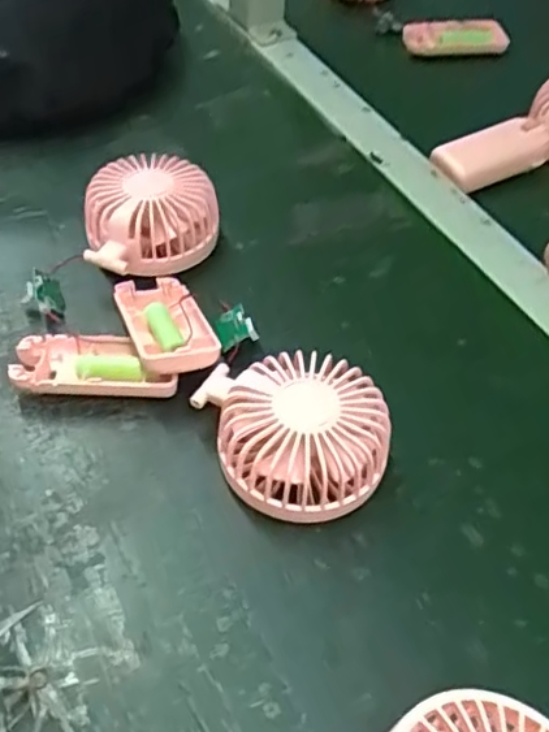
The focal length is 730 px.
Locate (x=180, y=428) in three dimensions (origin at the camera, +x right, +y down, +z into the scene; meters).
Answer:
(-0.053, 0.035, 0.408)

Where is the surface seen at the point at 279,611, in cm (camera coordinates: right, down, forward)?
(0.2, 11.7, 34.2)

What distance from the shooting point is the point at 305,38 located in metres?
0.72

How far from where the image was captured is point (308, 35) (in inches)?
28.50

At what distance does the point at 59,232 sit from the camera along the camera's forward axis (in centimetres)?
51.3

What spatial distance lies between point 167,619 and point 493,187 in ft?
1.41

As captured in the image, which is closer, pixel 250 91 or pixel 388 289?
pixel 388 289

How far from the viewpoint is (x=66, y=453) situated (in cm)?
39.3

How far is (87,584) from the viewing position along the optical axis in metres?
0.34

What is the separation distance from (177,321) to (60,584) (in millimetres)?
172

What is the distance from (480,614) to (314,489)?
9.9cm

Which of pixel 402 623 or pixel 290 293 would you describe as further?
pixel 290 293

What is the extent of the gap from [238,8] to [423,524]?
0.54 m

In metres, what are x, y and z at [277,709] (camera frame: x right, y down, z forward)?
(0.002, 0.151, 0.313)

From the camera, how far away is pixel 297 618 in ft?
1.12

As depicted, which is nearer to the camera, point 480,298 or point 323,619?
point 323,619

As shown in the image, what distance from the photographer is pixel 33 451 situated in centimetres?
39.3

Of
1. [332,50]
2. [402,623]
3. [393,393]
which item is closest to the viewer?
[402,623]

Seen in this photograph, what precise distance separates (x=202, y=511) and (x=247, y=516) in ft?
0.08

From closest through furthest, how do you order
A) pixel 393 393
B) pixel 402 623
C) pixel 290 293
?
1. pixel 402 623
2. pixel 393 393
3. pixel 290 293

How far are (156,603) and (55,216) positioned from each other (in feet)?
0.98

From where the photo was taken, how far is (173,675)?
321 mm

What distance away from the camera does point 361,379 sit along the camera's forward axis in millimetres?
381
